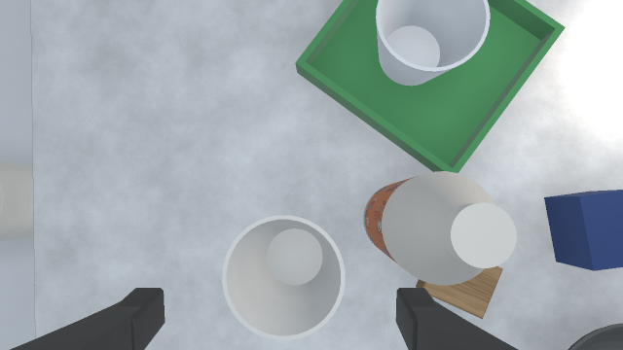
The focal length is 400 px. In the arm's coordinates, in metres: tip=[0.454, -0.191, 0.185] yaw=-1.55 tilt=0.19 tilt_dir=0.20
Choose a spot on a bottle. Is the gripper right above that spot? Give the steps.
Bottle: pixel (423, 227)
Going straight down, the gripper lands at: (308, 239)
Error right in the image ≈ 0.069 m
Error up in the image ≈ 0.021 m
Image right, in the arm's axes = (cos(yaw), sin(yaw)) = (cos(-1.55), sin(-1.55)) = (0.021, -1.000)
Image up, in the arm's axes = (-sin(yaw), cos(yaw)) = (1.000, 0.021)
Move = error right × image right + error up × image up = 0.069 × (0.021, -1.000) + 0.021 × (1.000, 0.021) = (0.022, -0.069) m
New position = tip + move = (0.454, -0.191) + (0.022, -0.069) = (0.476, -0.260) m
Length of the move = √(0.022² + (-0.069)²) = 0.072 m
Lined up (within 0.02 m)? 0.072 ≥ 0.02, so no
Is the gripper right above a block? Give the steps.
Block: pixel (467, 292)
Going straight down, the gripper lands at: (308, 239)
Error right in the image ≈ 0.143 m
Error up in the image ≈ -0.045 m
Image right, in the arm's axes = (cos(yaw), sin(yaw)) = (cos(-1.55), sin(-1.55)) = (0.021, -1.000)
Image up, in the arm's axes = (-sin(yaw), cos(yaw)) = (1.000, 0.021)
Move = error right × image right + error up × image up = 0.143 × (0.021, -1.000) + (-0.045) × (1.000, 0.021) = (-0.042, -0.144) m
New position = tip + move = (0.454, -0.191) + (-0.042, -0.144) = (0.412, -0.335) m
Length of the move = √((-0.042)² + (-0.144)²) = 0.150 m
Lined up (within 0.02 m)? 0.150 ≥ 0.02, so no
